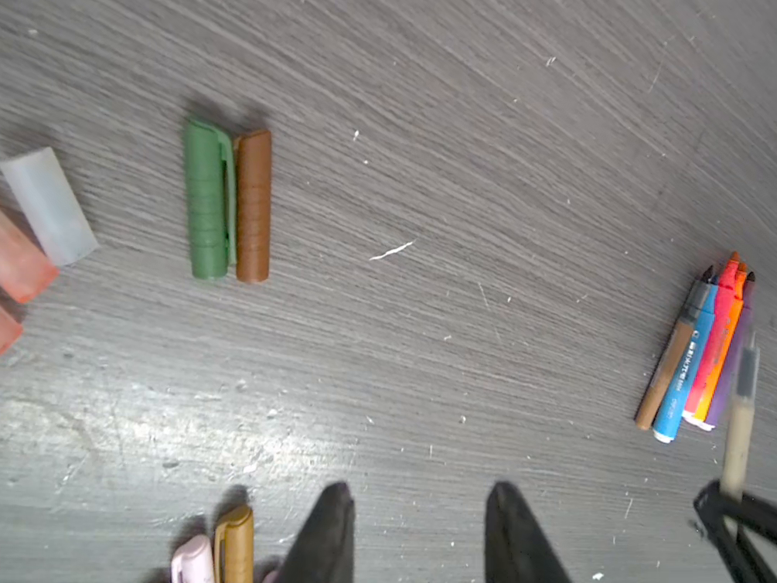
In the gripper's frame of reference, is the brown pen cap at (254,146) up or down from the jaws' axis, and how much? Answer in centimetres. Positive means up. 2.2
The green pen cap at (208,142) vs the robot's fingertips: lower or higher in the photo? higher
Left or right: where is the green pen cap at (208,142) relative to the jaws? left
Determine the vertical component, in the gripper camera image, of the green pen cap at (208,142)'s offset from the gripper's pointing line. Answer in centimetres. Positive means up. 2.6
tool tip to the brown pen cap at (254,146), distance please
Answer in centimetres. 14.4
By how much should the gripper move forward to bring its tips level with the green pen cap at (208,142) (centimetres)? 12.2
